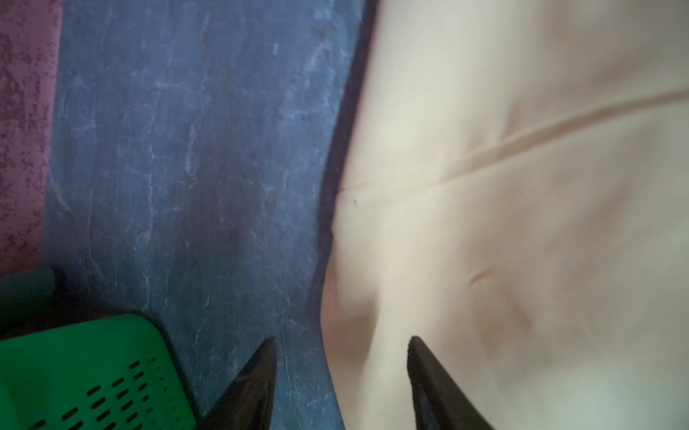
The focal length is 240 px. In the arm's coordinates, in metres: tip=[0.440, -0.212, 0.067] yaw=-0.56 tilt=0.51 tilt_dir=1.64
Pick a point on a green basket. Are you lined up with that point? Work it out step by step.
Green basket: at (87, 375)
Spot straight below the gripper: (368, 299)
Gap right in the picture ≈ -0.153 m
Gap up in the picture ≈ -0.040 m
Picture right, in the arm's axes = (cos(yaw), sin(yaw)) = (cos(-0.56), sin(-0.56)) = (0.847, -0.531)
Picture up, in the arm's axes = (-sin(yaw), cos(yaw)) = (0.531, 0.847)
Move = gap right * picture right + gap up * picture up = -0.153 * (0.847, -0.531) + (-0.040) * (0.531, 0.847) = (-0.151, 0.047) m
Goal = tip + move = (0.440, -0.212) + (-0.151, 0.047) = (0.289, -0.165) m
Distance to move = sqrt((-0.151)^2 + 0.047^2) = 0.158 m
Lined up (within 0.02 m)? 0.158 >= 0.02, so no
